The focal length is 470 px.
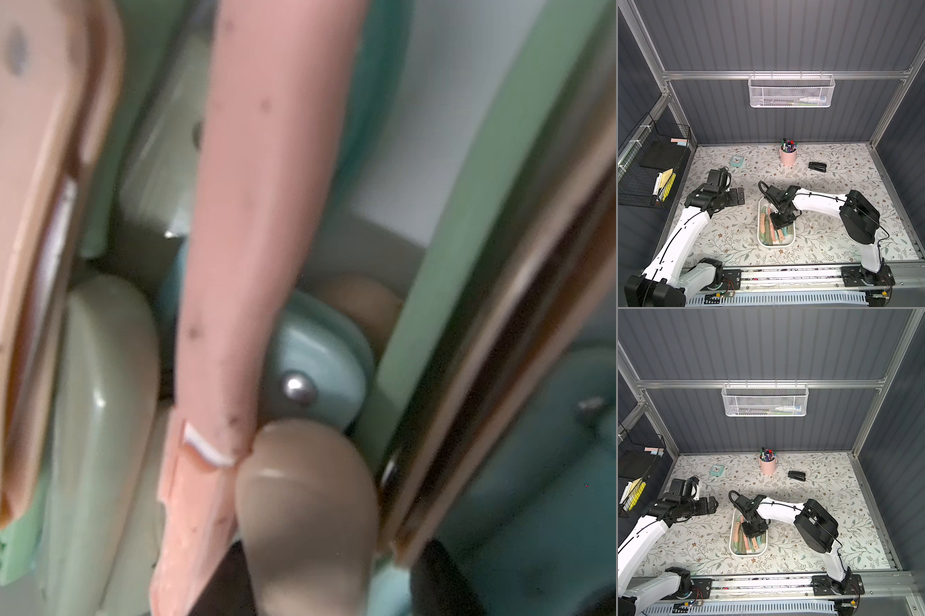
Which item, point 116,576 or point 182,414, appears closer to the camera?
point 182,414

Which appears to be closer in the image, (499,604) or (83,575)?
(499,604)

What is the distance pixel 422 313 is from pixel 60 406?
0.065 m

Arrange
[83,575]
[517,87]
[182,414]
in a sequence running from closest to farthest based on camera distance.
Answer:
[517,87], [182,414], [83,575]

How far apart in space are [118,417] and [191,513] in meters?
0.021

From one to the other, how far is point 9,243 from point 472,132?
0.068m

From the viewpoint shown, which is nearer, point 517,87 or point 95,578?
point 517,87

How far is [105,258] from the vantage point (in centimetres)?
8.2

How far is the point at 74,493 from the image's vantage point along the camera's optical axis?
0.092 m

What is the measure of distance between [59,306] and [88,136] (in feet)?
0.087

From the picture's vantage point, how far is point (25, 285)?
72 mm

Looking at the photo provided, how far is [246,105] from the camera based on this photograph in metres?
0.054

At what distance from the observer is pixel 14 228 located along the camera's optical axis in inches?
2.64

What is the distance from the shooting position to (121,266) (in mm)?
82

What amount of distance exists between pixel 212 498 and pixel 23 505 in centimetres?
4.2

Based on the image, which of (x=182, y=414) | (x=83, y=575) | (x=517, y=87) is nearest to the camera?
(x=517, y=87)

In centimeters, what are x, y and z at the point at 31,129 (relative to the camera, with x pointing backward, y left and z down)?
(-6.1, 3.5, -2.1)

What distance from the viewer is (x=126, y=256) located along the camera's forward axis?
8.1cm

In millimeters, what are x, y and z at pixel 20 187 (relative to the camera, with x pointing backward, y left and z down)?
(-65, 38, -15)

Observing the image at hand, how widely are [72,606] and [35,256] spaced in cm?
8.6

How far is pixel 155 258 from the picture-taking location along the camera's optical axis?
0.081 m

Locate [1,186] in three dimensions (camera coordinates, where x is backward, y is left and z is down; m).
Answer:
(-0.066, 0.041, -0.015)

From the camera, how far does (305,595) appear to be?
0.078 meters
